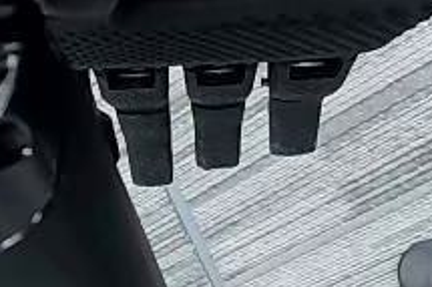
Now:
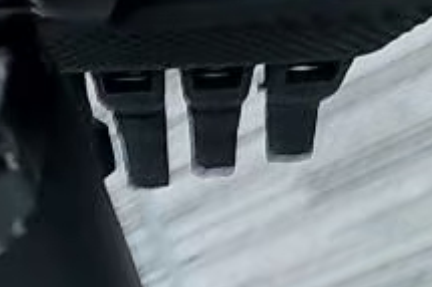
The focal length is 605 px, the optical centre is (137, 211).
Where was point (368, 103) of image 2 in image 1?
[407, 106]
